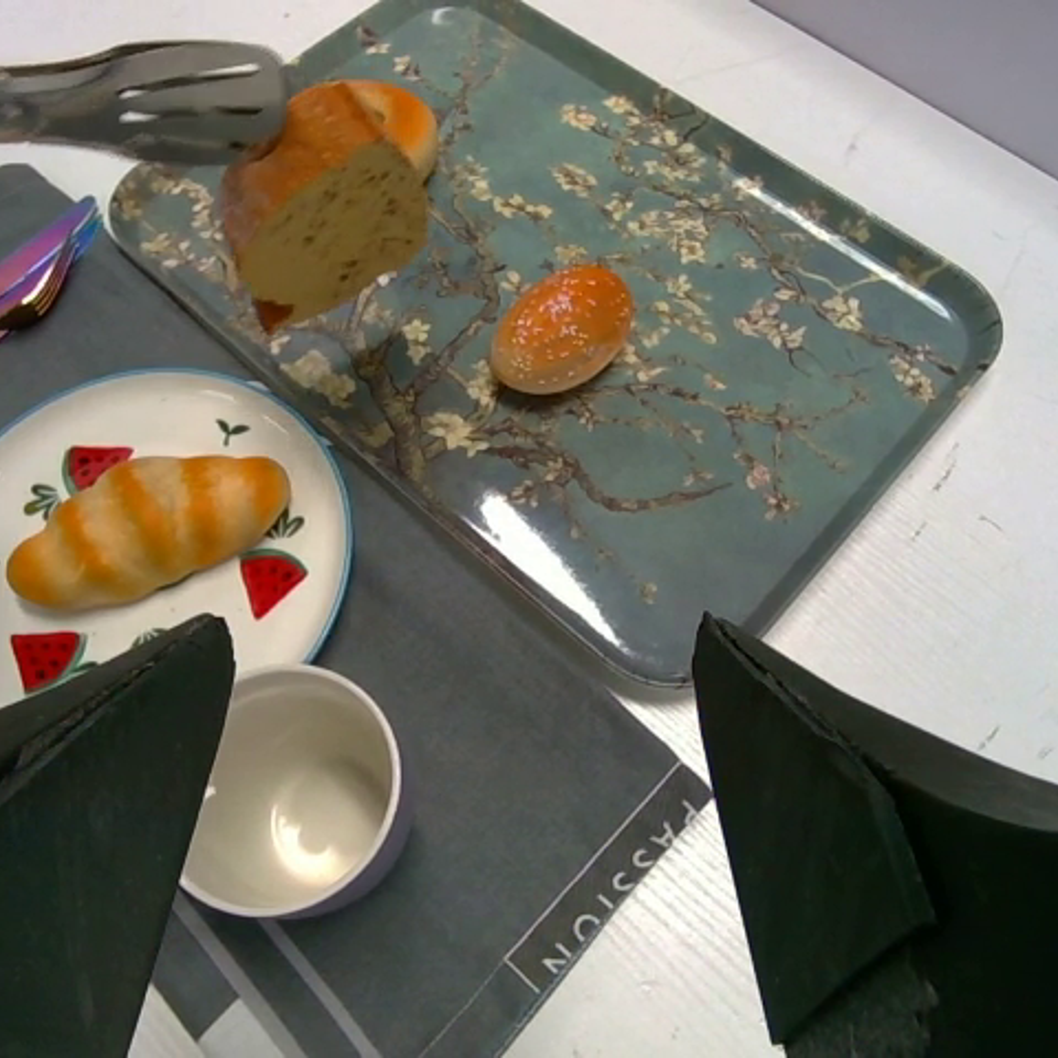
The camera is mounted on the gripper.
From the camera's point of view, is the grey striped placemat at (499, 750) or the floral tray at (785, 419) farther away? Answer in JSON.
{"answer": "floral tray"}
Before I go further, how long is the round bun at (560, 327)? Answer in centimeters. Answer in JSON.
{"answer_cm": 8.1}
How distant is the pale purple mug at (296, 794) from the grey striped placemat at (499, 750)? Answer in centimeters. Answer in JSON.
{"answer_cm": 8.9}
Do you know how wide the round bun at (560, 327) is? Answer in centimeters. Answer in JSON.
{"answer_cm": 5.5}
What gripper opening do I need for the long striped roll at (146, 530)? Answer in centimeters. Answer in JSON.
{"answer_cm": 6.2}
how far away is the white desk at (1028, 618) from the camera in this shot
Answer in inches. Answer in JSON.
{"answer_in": 16.2}
